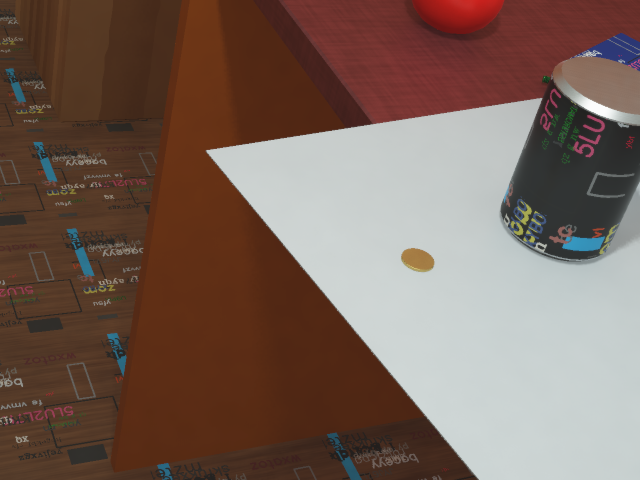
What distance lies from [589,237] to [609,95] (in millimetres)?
91

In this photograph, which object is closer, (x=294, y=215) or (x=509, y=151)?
(x=294, y=215)

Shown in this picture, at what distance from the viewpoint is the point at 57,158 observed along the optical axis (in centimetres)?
201.5

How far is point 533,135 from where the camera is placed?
26.99 inches

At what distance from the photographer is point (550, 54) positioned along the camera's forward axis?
37.24 inches

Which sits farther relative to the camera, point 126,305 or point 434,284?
point 126,305

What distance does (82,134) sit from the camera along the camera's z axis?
2.091m

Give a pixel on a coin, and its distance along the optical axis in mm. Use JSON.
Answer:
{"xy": [417, 260], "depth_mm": 670}

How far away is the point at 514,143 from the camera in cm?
81.1

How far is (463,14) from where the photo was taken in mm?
896

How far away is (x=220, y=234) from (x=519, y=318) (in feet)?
2.235

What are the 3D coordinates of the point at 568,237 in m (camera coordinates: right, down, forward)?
(0.153, -0.002, 0.691)

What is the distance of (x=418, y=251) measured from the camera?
2.224ft

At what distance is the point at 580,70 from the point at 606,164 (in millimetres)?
60

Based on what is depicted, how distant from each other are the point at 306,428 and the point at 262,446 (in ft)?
0.222

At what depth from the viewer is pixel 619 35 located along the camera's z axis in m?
0.878

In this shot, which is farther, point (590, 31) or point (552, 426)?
point (590, 31)

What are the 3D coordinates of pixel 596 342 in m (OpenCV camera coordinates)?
(0.160, 0.059, 0.649)
